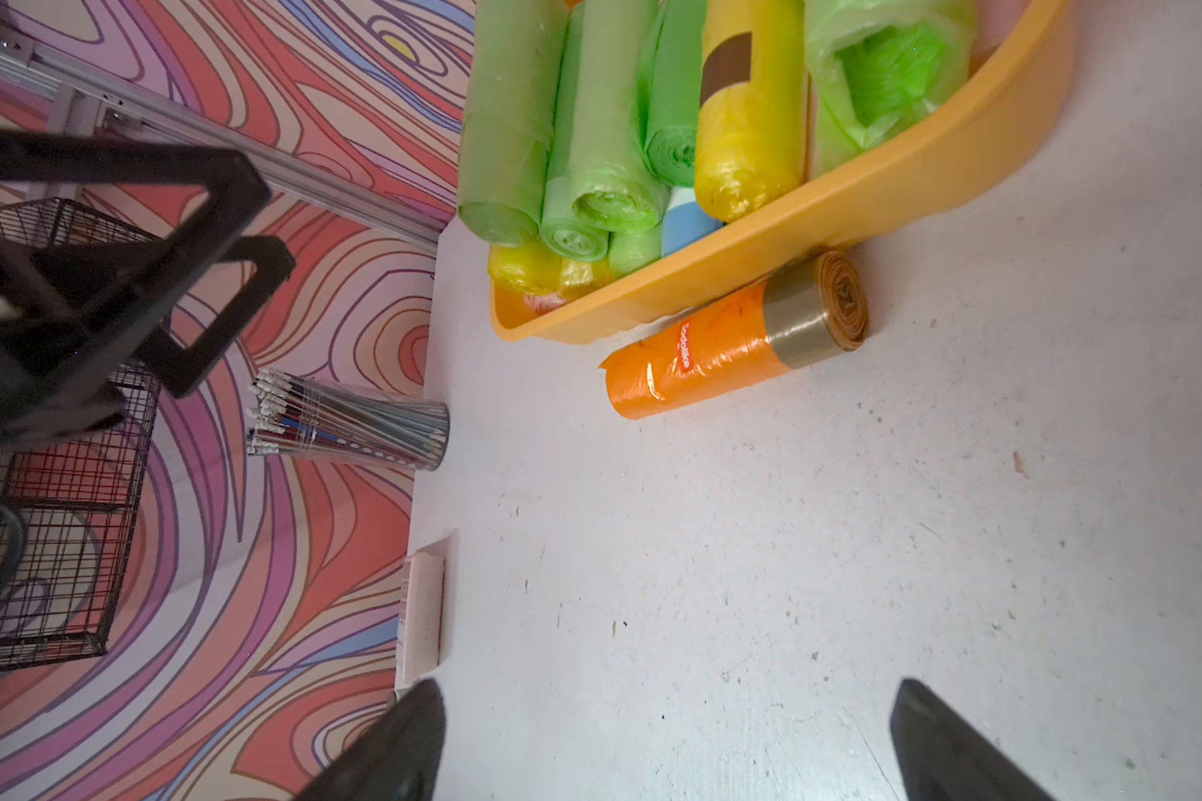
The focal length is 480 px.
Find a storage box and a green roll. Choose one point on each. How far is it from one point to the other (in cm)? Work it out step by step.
Storage box: pixel (961, 151), depth ~ 15.7 cm
Green roll: pixel (520, 28), depth ~ 29.3 cm
Offset in the image plane ~ 23.3 cm
Depth offset = 29.3 - 15.7 = 13.6 cm
Straight-line distance = sqrt(offset in the image plane**2 + depth offset**2) = sqrt(23.3**2 + 13.6**2) = 27.0 cm
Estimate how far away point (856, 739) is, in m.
0.207
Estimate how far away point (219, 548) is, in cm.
56.6
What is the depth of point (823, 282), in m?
0.203
